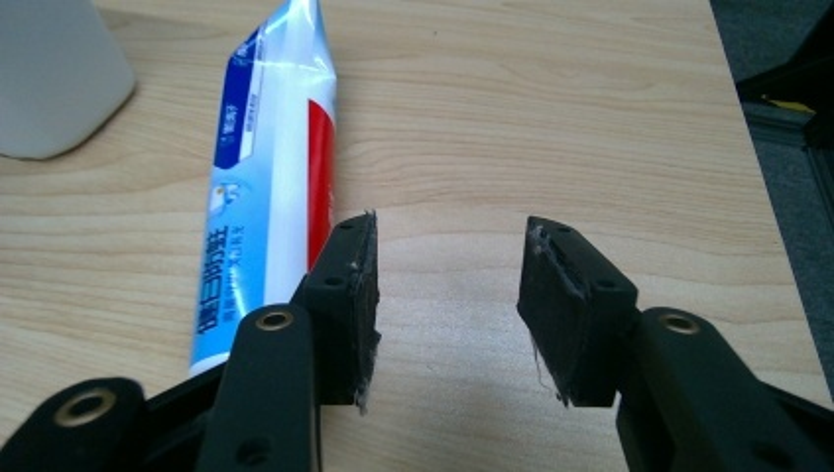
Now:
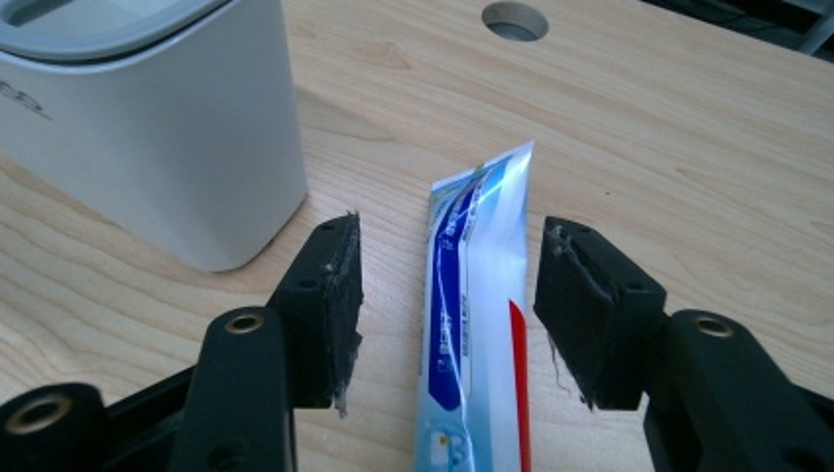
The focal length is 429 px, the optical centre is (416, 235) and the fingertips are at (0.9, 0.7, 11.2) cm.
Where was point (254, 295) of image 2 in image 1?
[86, 174]
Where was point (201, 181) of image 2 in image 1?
out of view
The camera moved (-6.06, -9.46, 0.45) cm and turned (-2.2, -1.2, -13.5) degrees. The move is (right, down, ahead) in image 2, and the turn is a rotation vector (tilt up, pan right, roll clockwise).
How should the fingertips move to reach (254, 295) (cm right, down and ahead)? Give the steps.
Same point in image 1: (86, 174)
Lens distortion: small
Without the rotation = (86, 174) rotated by (2.2, 1.2, 13.5) degrees = (122, 84)
Parallax in y = 84 - 295 = -211 px
Pixels from centre = 84 - 235 = -151 px
Depth = (focal length · move down - pixels from centre · move ahead) / parallax = (429 · (-9.46) - (-151) · 0.45) / (-211) = (-4058.34 - (-67.95)) / (-211) = -3990.39 / (-211) = 18.9 cm
Right of the camera = (x - centre x) · depth / focal length = (254 - 416) · 18.9 / 429 = -7.1 cm
Down from the camera = (y - centre y) · depth / focal length = (295 - 235) · 18.9 / 429 = 2.6 cm
From the fingertips = (right, down, depth) - fingertips = (-7.1, 2.6, 18.9) - (0.9, 0.7, 11.2) = (-8.0, 1.9, 7.7) cm
Between the fingers? no
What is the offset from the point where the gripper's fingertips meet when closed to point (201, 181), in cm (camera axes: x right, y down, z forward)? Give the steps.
Same point in image 1: out of view, so can't triangulate
Depth ≈ 13.8 cm
Right of the camera = (x - centre x) · depth / focal length = (201 - 416) · 13.8 / 429 = -6.9 cm
Down from the camera = (y - centre y) · depth / focal length = (181 - 235) · 13.8 / 429 = -1.7 cm
From the fingertips = (right, down, depth) - fingertips = (-6.9, -1.7, 13.8) - (0.9, 0.7, 11.2) = (-7.8, -2.4, 2.6) cm
Between the fingers? no
